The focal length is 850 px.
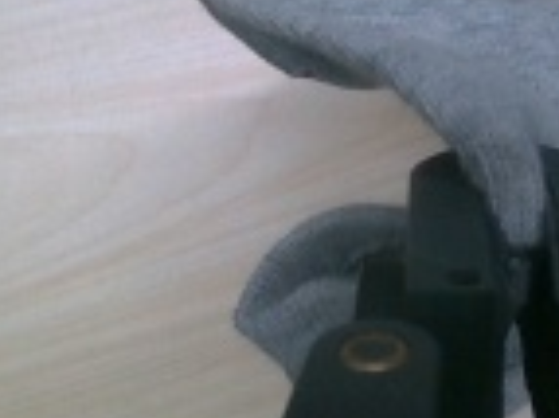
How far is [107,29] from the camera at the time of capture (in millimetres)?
263

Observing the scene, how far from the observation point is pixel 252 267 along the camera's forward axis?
26.9cm

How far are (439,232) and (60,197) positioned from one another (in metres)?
0.20

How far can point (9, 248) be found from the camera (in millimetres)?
271

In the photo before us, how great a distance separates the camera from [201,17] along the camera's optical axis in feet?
0.86

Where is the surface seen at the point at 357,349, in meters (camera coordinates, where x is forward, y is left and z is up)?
(0.073, -0.007, -0.012)

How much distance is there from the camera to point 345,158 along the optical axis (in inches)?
10.40

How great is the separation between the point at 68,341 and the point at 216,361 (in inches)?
1.76

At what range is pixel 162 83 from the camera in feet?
0.87

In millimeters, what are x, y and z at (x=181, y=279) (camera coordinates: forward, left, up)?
(270, 29, -21)

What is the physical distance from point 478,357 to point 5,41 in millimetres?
221

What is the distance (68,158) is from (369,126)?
91 mm

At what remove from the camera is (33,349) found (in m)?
0.27

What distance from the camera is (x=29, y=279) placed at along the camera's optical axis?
0.27 meters

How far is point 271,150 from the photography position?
0.869 ft

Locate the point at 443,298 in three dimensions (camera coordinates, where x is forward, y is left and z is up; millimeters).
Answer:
(78, -15, -8)

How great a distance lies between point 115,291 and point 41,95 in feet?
0.20
